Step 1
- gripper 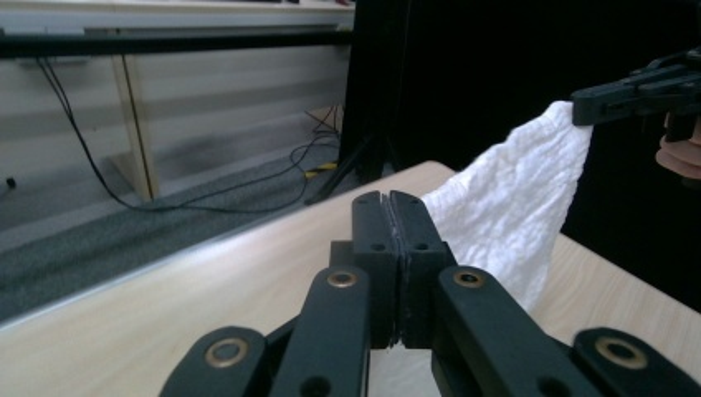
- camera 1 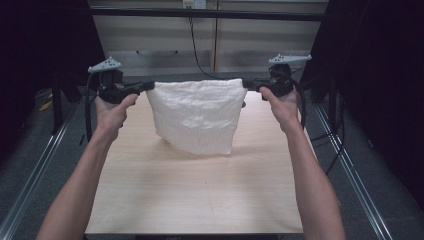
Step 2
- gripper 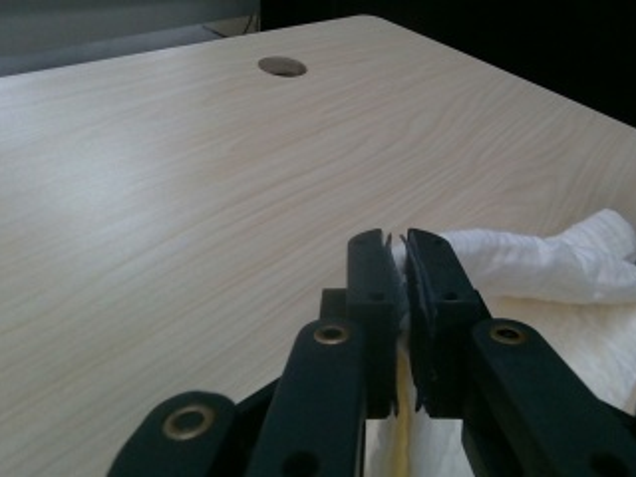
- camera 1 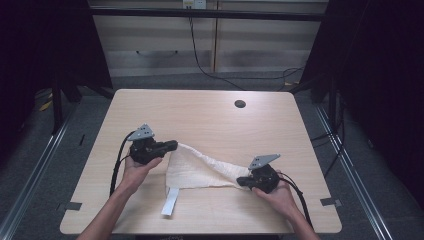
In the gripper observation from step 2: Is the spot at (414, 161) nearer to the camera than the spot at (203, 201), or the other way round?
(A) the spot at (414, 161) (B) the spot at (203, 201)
B
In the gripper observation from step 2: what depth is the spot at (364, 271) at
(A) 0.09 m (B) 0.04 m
A
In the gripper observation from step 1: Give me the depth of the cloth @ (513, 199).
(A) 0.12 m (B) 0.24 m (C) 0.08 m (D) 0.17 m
B
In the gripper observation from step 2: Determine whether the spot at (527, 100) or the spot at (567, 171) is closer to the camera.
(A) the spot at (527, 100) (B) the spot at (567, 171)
B
